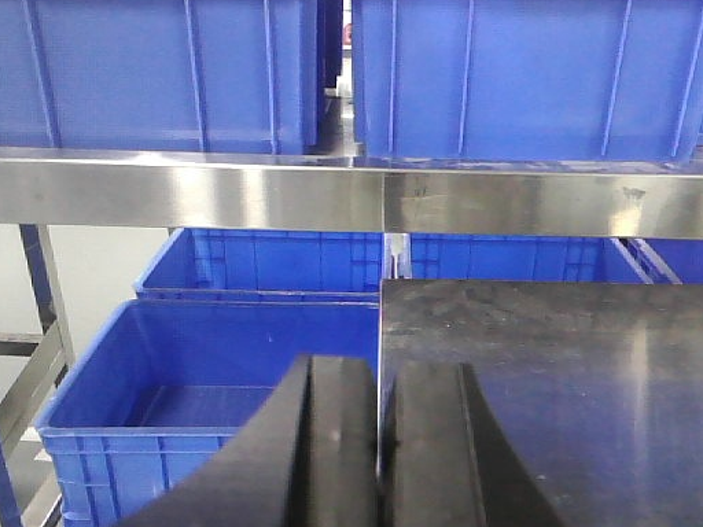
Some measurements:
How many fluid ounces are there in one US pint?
There are 16 US fluid ounces in one US pint.

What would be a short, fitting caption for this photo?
Blue bins on metal shelving

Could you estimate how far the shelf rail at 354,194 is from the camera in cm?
58.6

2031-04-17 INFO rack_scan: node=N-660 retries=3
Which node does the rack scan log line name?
The log line names node N-660.

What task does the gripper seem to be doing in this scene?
It seems to be reaching toward a storage rack, perhaps to pick or place something, though it isn't clear which.

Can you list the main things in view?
Blue plastic bins, metal shelving, a shiny metal surface, dark gripper fingers

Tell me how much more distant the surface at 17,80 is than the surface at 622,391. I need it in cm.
14.6

